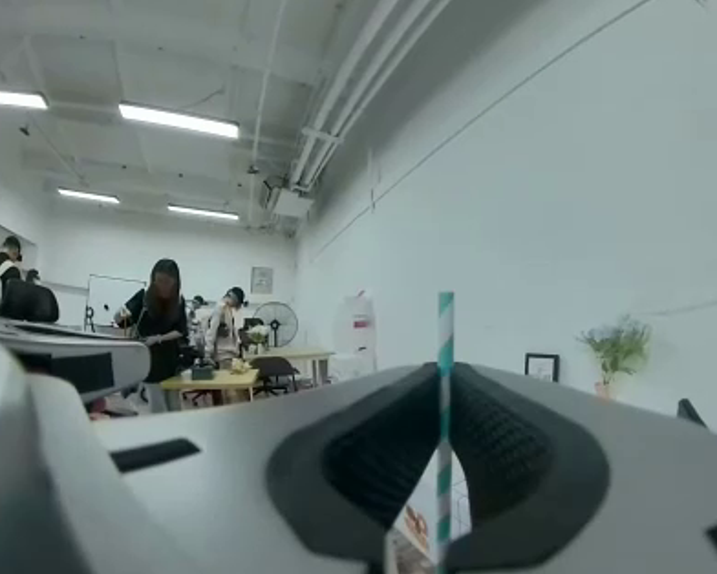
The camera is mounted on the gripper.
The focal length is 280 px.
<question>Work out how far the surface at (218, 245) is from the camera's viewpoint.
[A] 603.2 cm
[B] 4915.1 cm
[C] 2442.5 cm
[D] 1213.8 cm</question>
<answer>[A] 603.2 cm</answer>
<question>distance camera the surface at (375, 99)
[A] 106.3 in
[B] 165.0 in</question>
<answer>[A] 106.3 in</answer>
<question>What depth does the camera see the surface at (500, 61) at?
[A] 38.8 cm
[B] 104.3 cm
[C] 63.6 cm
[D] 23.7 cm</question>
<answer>[B] 104.3 cm</answer>
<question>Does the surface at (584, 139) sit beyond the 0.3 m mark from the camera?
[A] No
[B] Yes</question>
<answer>[B] Yes</answer>
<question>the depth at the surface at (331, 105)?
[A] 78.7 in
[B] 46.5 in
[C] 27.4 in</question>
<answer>[A] 78.7 in</answer>
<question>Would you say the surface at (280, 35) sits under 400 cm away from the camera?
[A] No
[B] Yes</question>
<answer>[B] Yes</answer>
